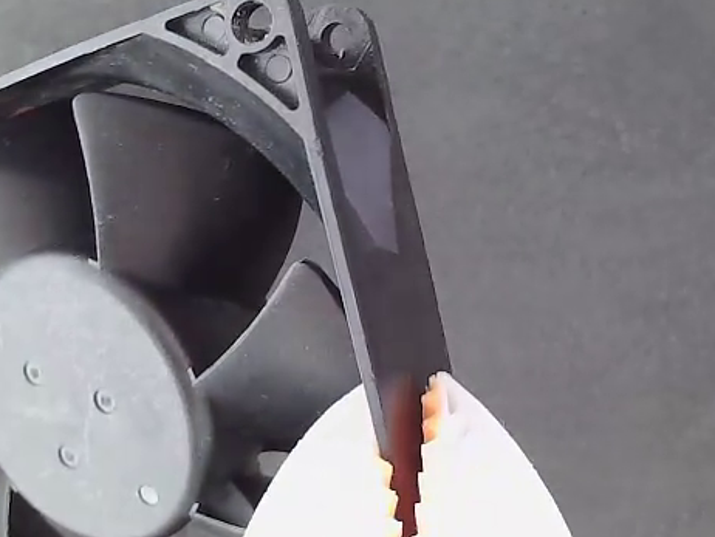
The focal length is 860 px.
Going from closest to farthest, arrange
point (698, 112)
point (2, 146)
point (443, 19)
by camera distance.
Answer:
1. point (2, 146)
2. point (698, 112)
3. point (443, 19)

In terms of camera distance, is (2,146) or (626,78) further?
(626,78)

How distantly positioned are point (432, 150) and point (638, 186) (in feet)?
0.26

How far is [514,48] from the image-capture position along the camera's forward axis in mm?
311

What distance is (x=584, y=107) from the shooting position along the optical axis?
0.30 meters

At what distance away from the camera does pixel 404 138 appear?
12.77 inches

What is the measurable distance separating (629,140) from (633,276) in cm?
5.0

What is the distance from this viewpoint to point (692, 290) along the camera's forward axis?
29.2 centimetres

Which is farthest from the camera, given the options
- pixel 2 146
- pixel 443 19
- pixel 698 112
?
pixel 443 19

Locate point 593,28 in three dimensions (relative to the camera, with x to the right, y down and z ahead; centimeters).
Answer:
(8.8, -9.1, 30.1)

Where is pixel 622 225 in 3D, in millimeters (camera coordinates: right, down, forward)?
(96, -16, 299)

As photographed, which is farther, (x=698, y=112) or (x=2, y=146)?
(x=698, y=112)

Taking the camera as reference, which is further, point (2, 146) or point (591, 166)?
point (591, 166)

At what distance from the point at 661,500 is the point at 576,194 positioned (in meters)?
0.12

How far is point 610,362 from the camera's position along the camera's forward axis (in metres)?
0.30

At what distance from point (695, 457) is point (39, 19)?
35.7 cm

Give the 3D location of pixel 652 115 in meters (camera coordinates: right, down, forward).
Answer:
(0.108, -0.057, 0.295)

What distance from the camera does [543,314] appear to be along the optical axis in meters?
0.31

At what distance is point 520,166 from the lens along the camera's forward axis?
1.020 feet

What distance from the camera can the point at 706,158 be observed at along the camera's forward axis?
28.9 cm

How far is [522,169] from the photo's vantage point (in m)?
0.31

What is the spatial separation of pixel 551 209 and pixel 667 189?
0.04m

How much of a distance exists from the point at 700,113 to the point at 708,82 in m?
0.01
